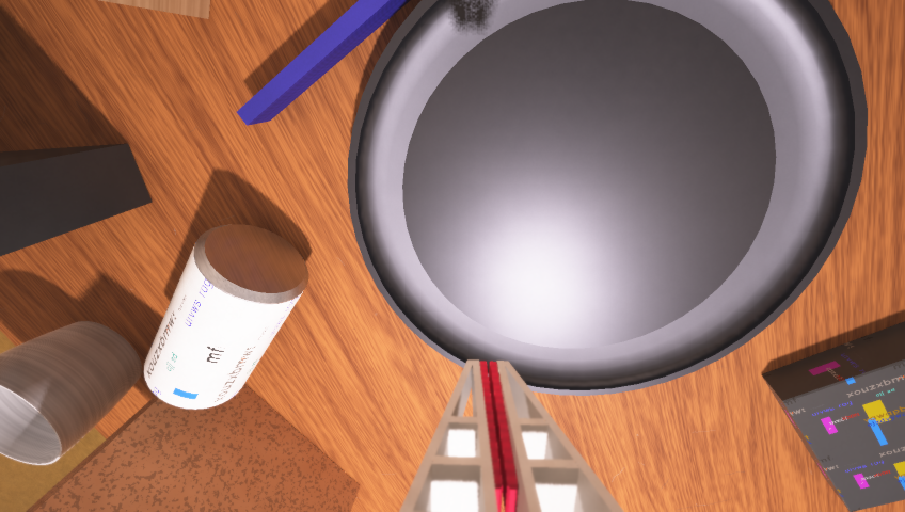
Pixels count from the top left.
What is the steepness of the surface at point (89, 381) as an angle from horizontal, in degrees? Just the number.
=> 85
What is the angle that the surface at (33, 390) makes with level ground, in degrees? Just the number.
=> 89
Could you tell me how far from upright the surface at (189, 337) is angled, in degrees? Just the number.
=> 85
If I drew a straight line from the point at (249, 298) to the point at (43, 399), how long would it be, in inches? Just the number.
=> 7.7
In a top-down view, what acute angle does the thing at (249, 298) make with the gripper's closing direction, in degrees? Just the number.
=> 55
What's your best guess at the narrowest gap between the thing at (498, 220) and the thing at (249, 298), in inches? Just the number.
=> 1.6
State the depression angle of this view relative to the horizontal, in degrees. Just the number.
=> 63
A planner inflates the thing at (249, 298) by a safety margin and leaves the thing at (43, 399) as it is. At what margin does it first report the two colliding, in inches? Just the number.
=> 2.8
